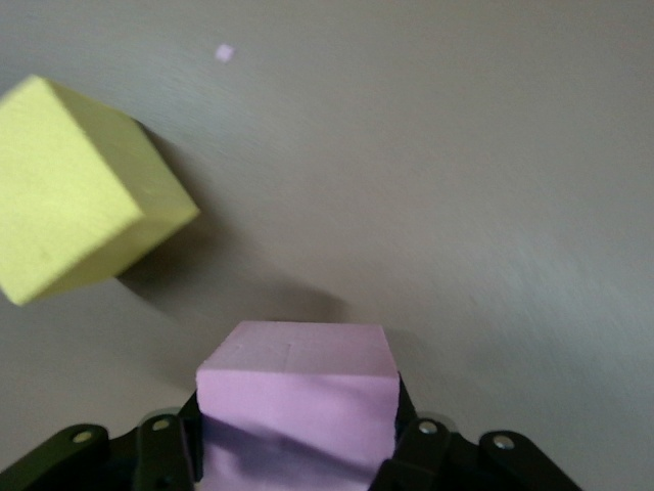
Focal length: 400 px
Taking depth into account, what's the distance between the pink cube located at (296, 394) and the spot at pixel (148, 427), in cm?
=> 4.2 centimetres.
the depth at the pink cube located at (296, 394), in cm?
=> 11.9 centimetres.
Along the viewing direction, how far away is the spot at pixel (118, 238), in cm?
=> 14.7 centimetres.
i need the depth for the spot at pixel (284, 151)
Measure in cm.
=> 19.8 centimetres.
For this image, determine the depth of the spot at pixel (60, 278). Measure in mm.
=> 148 millimetres.
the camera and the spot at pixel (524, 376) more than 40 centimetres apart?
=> No.
